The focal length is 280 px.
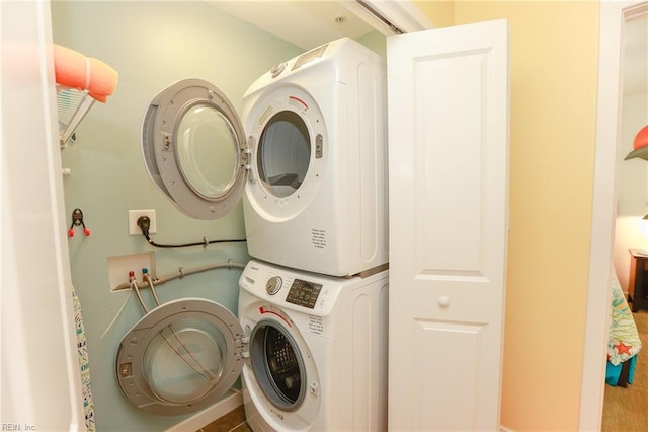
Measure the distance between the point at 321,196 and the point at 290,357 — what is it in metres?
0.84

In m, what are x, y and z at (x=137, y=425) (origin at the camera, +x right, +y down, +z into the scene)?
(-0.95, 1.06, 1.43)

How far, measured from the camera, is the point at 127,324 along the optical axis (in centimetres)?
138

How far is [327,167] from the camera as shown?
1107 mm

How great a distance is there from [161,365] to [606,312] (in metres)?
1.94

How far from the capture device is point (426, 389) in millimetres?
1212

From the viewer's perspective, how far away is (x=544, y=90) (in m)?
1.26

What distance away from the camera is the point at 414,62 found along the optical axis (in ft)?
3.71

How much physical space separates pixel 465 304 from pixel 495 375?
0.30m

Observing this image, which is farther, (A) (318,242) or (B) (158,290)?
(B) (158,290)

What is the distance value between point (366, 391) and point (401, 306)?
1.35 feet

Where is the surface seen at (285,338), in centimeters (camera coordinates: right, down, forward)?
(-19, 60, 137)

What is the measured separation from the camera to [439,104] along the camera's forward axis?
1.11 metres

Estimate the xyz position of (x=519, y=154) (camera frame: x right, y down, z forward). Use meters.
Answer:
(0.92, -0.29, 1.33)

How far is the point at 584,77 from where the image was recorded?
3.84 feet

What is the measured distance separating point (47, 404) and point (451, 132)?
1255 millimetres

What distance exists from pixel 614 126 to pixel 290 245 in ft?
4.62

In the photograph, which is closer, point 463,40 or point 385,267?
point 463,40

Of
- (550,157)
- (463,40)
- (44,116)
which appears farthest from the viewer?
(550,157)

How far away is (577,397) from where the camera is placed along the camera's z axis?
4.12 feet

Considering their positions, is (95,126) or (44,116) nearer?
(44,116)

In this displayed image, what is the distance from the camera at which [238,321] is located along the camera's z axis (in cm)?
136

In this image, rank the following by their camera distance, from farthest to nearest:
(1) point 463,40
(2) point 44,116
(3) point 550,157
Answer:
(3) point 550,157 > (1) point 463,40 > (2) point 44,116
